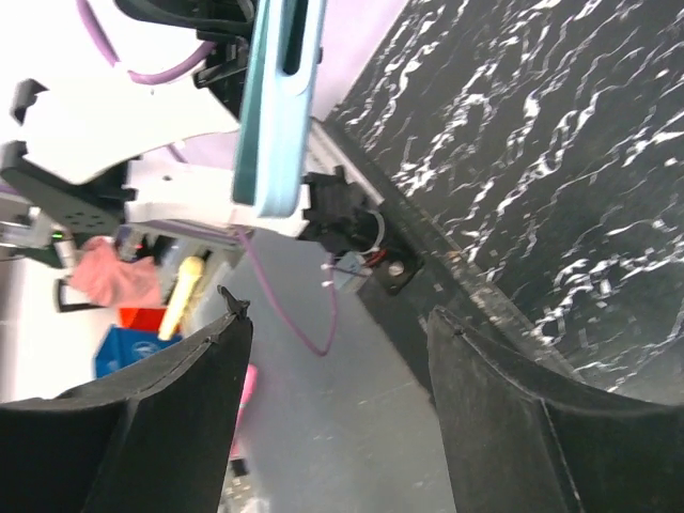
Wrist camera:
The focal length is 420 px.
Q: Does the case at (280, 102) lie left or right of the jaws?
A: Left.
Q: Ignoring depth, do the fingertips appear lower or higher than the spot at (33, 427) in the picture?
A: Higher.
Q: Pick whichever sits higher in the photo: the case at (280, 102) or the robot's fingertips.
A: The case at (280, 102).
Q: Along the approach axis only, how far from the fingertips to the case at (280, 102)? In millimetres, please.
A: 12mm.
